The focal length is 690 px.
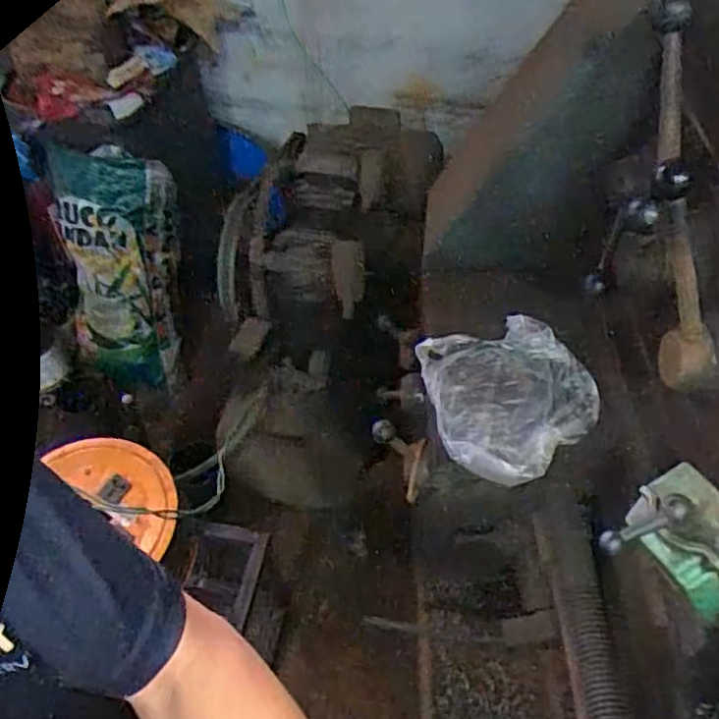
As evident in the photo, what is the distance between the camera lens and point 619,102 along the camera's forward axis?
2.676ft

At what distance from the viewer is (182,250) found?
158.7 cm

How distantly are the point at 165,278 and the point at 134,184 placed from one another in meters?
0.222

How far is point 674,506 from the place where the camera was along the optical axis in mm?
517

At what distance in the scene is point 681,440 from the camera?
2.193 ft

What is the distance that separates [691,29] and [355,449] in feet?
2.708

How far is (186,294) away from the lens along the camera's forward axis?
5.329 feet

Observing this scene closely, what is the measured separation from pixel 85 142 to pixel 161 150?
18.6 cm

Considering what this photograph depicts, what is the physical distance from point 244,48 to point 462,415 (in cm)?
135.3

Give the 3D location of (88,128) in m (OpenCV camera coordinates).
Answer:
(-0.606, -0.518, 1.533)

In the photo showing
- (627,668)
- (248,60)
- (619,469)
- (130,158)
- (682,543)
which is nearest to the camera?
(682,543)

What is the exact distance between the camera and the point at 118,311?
165.3cm

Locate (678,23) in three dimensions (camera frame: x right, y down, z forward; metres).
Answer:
(0.305, -0.322, 0.655)

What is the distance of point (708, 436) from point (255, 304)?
77.9 centimetres

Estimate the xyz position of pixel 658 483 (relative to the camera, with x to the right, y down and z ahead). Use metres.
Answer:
(0.243, 0.101, 0.557)

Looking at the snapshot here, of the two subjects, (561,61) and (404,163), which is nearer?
(561,61)

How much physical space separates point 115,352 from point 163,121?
57.6cm

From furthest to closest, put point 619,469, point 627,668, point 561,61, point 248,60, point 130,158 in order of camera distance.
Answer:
point 248,60
point 130,158
point 561,61
point 627,668
point 619,469

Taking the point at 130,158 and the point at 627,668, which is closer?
the point at 627,668

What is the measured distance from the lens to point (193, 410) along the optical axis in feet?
5.786

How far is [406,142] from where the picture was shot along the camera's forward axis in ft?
4.485

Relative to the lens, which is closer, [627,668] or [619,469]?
[619,469]

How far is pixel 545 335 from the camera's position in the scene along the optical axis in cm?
89.6
